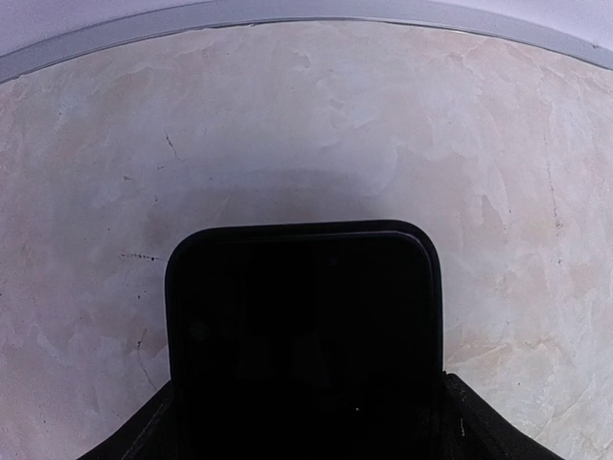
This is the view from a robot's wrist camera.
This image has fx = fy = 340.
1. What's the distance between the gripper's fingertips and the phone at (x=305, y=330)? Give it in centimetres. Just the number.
2.7
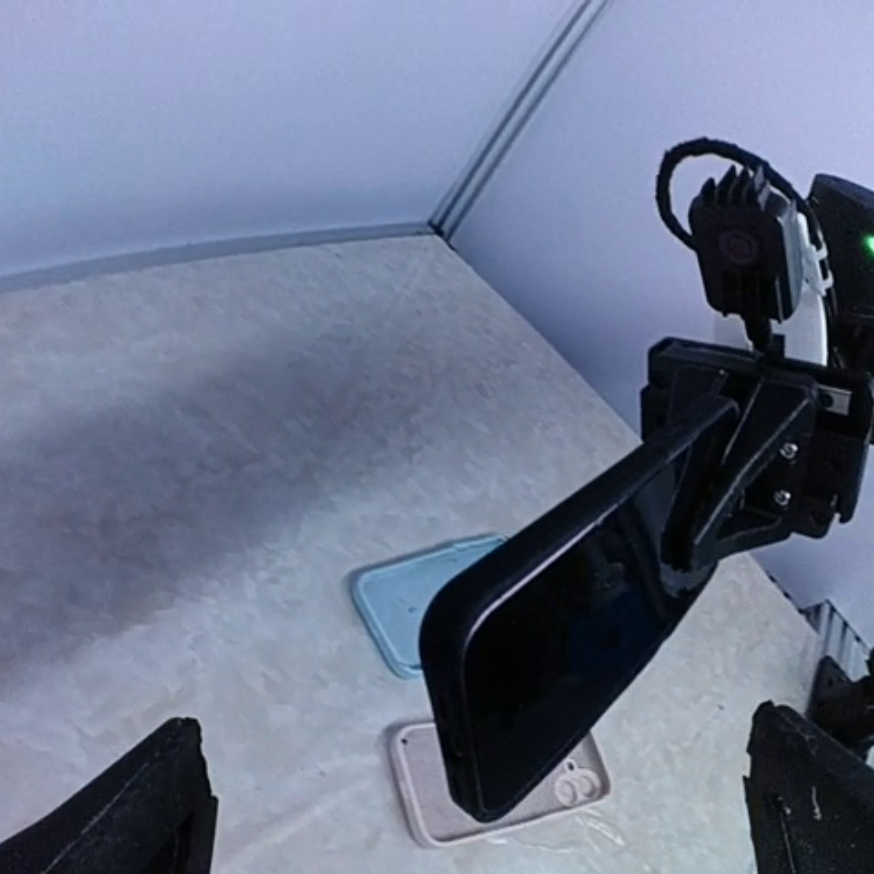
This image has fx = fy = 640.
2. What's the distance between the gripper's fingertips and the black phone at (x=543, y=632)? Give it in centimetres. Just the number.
5.0
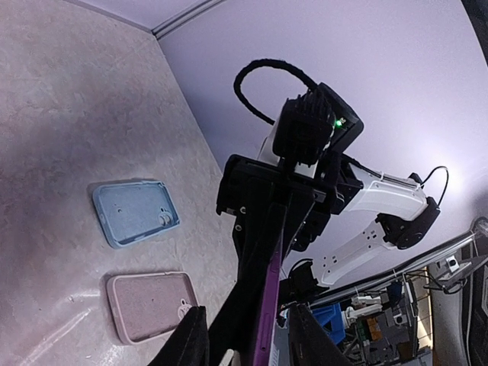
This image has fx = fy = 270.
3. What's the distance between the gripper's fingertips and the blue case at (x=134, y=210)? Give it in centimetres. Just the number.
27.7
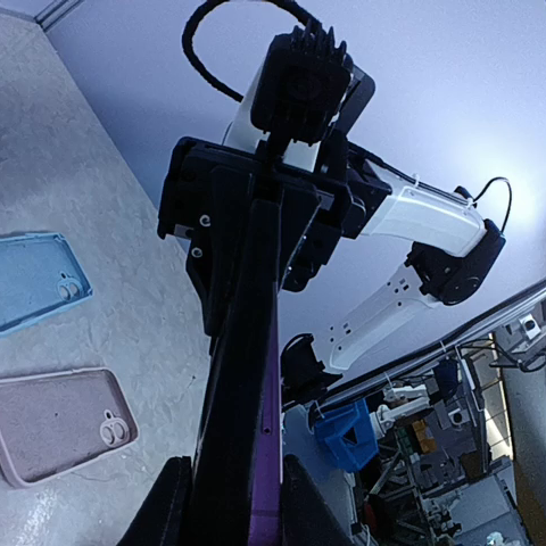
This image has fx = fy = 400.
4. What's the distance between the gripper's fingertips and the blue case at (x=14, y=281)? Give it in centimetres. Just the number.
27.8
